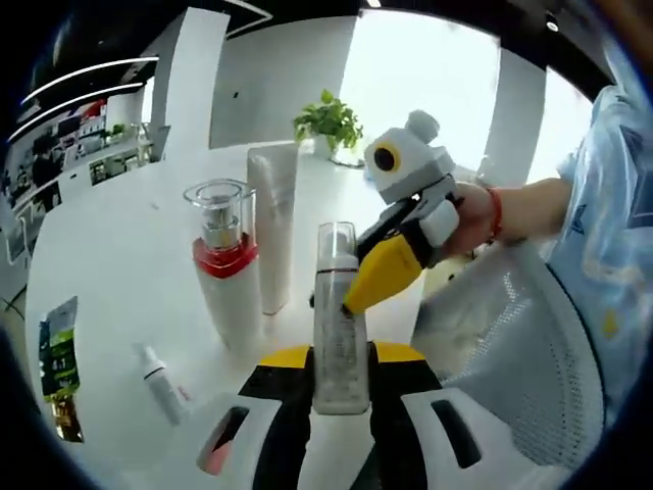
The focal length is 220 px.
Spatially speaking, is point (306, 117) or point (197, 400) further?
point (306, 117)

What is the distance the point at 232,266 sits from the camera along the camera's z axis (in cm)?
12.1

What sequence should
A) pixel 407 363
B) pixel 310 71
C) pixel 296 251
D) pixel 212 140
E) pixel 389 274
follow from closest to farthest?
pixel 407 363 → pixel 389 274 → pixel 296 251 → pixel 310 71 → pixel 212 140

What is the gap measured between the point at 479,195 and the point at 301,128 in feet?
3.650

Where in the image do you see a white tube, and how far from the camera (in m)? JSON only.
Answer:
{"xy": [273, 230], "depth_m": 0.155}

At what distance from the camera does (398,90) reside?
1860 mm

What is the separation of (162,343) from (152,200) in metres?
0.451

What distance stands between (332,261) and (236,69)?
3.535 m

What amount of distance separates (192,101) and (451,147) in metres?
3.110

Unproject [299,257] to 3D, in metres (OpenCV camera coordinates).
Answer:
(-0.049, 0.020, 0.341)

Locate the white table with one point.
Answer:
[112, 255]

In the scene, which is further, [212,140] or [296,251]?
[212,140]

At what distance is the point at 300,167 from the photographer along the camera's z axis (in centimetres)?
84.0

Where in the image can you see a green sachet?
(56,368)

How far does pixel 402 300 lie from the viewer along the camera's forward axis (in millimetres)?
294

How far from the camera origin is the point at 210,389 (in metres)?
0.144

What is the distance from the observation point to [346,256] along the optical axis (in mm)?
136

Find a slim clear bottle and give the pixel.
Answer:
[338, 337]

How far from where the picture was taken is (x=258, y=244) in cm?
15.1

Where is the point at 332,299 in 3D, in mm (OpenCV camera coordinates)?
(1, 30, 117)

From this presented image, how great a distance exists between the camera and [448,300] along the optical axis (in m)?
0.254

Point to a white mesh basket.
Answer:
(510, 357)

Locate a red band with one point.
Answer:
(227, 260)
